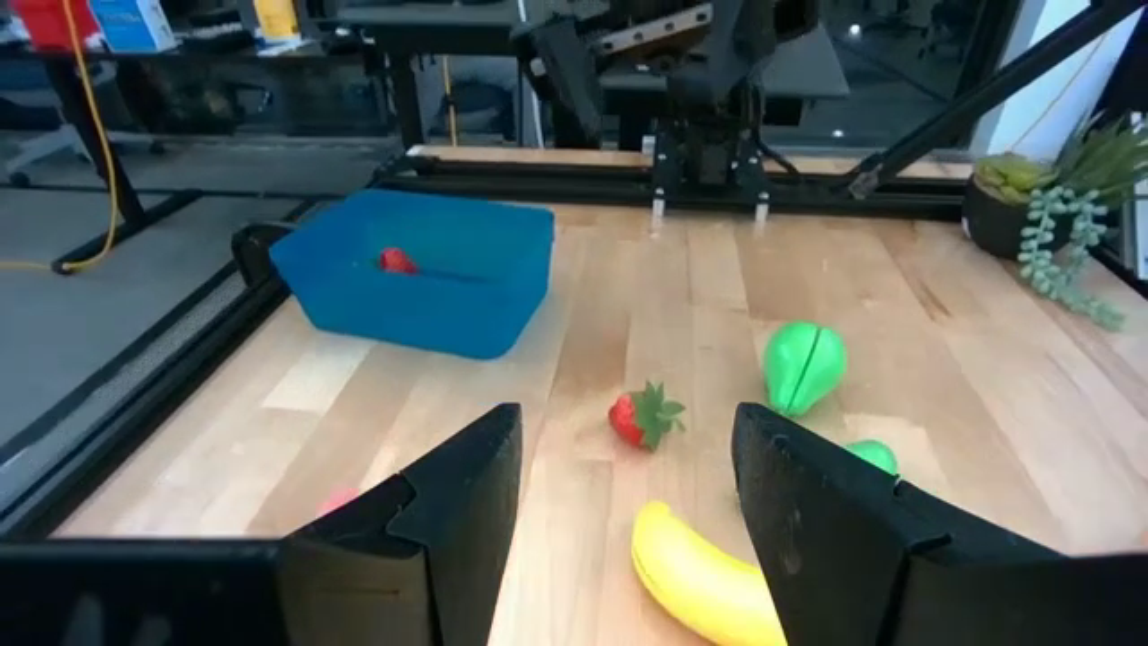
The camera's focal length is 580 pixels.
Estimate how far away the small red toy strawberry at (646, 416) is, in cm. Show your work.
Physical size ≈ 3.3 cm
Edges: (625, 394), (664, 434)
Size in the image = sqrt((664 - 625)^2 + (434 - 394)^2) = 56 px
Depth = focal length * physical size / size in the image = 580 * 3.3 / 56 = 34.2 cm
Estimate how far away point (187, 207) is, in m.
2.597
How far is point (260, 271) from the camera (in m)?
0.519
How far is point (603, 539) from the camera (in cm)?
29.5
